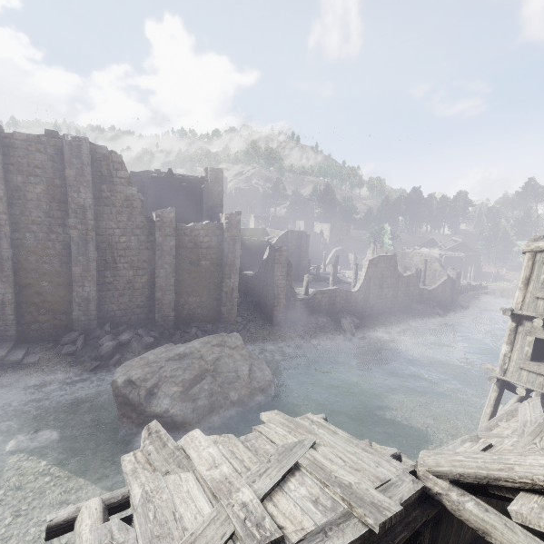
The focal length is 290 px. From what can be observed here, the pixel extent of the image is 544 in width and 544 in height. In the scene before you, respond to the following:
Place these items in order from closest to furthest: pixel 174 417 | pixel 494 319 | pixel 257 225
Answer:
pixel 174 417, pixel 494 319, pixel 257 225

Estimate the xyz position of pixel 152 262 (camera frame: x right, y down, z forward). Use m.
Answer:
(-8.67, -0.65, 21.00)

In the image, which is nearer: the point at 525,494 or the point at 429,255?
the point at 525,494

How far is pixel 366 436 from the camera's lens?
48.1 feet

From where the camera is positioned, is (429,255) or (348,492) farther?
(429,255)

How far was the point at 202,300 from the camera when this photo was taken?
23.1m

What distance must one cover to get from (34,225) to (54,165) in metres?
3.81

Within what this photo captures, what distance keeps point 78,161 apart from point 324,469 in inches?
816

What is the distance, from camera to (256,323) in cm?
2646

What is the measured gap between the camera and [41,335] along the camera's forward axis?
61.2 ft

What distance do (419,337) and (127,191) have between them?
2935 cm

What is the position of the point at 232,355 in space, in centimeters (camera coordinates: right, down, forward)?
(-231, 484, 1681)

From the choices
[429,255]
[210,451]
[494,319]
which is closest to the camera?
[210,451]

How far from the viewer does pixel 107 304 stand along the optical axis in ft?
66.0

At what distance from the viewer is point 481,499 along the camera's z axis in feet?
20.7

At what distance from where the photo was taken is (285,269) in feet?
86.0

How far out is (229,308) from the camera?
23.8 metres

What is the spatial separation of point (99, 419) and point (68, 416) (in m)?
1.46

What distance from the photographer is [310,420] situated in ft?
21.9

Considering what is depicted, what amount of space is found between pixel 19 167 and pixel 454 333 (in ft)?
125

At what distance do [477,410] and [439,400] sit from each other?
6.68 ft

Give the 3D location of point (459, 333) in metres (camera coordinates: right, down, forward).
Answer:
(20.64, 6.83, 32.10)

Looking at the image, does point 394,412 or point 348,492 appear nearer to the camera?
point 348,492
